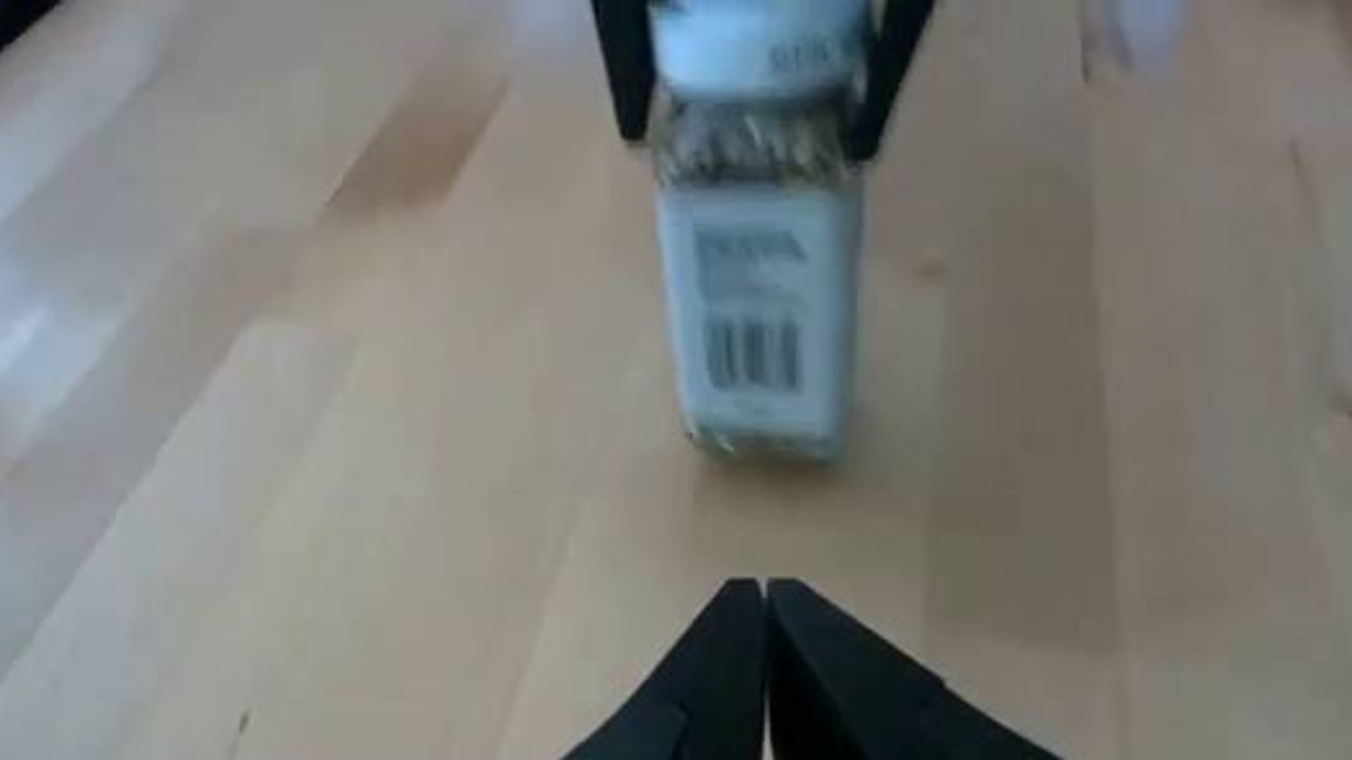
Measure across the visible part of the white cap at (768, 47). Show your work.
True span ≈ 3.9 cm
Edges: (655, 47), (863, 47)
Span in the image = 863 - 655 = 208 px
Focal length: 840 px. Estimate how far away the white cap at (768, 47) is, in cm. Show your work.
Distance from the camera = focal length * true span / span in the image = 840 * 3.9 / 208 = 15.8 cm
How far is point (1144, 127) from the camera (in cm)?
30.3
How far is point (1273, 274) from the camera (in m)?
0.258
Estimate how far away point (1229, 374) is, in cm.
23.8
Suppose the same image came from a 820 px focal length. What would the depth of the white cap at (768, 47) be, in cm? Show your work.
Distance from the camera = focal length * true span / span in the image = 820 * 3.9 / 208 = 15.4 cm
